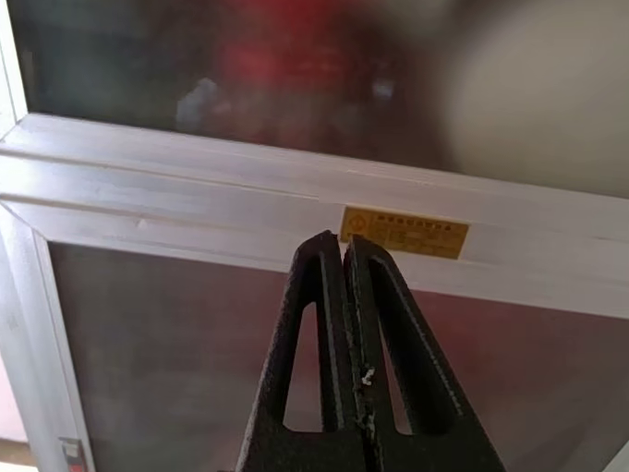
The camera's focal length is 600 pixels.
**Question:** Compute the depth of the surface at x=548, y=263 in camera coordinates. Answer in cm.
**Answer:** 45.5 centimetres

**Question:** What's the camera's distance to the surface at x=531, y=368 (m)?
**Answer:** 0.531 metres

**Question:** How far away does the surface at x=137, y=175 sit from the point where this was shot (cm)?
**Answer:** 43.7 centimetres

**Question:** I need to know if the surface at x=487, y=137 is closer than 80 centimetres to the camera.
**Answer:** yes

